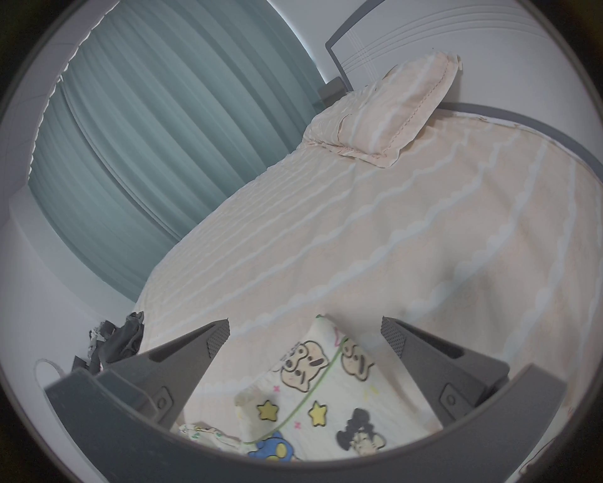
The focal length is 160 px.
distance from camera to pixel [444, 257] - 12.8cm.
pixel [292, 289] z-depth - 21.1cm.
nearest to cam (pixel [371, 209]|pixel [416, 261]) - Pixel [416, 261].
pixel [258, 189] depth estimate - 65.7cm.
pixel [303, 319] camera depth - 17.4cm.
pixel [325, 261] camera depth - 21.3cm.
